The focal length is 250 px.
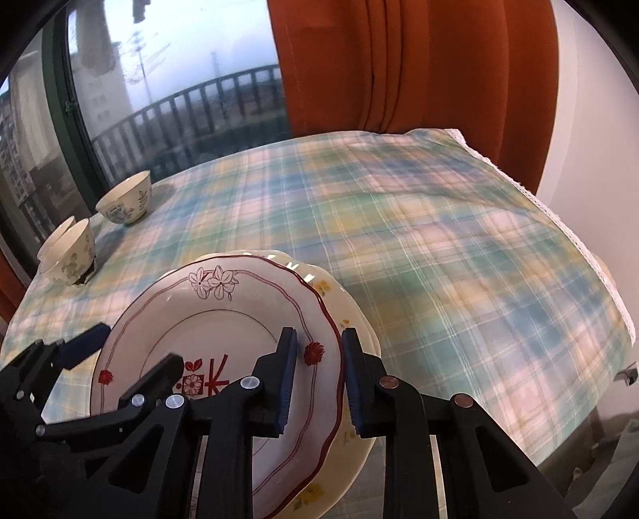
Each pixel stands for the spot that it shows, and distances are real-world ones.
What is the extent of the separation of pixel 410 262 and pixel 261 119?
60.2 centimetres

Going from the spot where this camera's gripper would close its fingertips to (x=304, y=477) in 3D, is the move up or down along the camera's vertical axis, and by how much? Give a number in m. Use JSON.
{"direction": "down", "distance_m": 0.040}

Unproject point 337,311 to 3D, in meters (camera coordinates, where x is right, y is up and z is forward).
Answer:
(0.010, -0.020, 0.129)

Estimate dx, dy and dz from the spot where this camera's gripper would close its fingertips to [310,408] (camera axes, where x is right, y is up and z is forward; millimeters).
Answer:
(-4, -23, -32)

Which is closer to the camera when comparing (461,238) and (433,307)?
(433,307)

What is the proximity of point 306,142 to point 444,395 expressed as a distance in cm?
48.0

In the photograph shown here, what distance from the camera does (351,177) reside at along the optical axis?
34.2cm

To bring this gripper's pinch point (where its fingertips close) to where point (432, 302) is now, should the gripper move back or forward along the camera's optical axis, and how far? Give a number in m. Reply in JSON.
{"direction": "forward", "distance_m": 0.056}

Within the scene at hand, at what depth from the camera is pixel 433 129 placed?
44.3 centimetres

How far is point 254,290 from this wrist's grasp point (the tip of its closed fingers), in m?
0.046

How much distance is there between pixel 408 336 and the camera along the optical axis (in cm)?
16.9

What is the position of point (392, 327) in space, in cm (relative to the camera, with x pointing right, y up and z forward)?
(5.6, -4.1, 17.5)

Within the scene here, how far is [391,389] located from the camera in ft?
0.235

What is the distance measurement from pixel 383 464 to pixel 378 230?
214 millimetres

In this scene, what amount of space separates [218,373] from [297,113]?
0.527 metres

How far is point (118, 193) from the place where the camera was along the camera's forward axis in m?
0.347

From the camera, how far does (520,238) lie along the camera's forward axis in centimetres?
22.5

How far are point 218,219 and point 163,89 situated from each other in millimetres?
529

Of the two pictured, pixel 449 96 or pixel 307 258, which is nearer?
pixel 307 258

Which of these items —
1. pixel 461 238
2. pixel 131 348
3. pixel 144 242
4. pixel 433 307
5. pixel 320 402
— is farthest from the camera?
pixel 144 242

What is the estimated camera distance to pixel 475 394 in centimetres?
12.9

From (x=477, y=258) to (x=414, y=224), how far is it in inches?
3.08

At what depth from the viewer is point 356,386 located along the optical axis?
7.8 centimetres

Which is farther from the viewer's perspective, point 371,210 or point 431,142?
point 431,142

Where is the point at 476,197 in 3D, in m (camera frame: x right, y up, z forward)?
(0.228, 0.109, 0.287)

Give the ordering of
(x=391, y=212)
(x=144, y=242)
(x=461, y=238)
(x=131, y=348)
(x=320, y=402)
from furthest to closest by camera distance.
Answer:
1. (x=144, y=242)
2. (x=391, y=212)
3. (x=461, y=238)
4. (x=131, y=348)
5. (x=320, y=402)

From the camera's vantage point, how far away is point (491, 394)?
126 millimetres
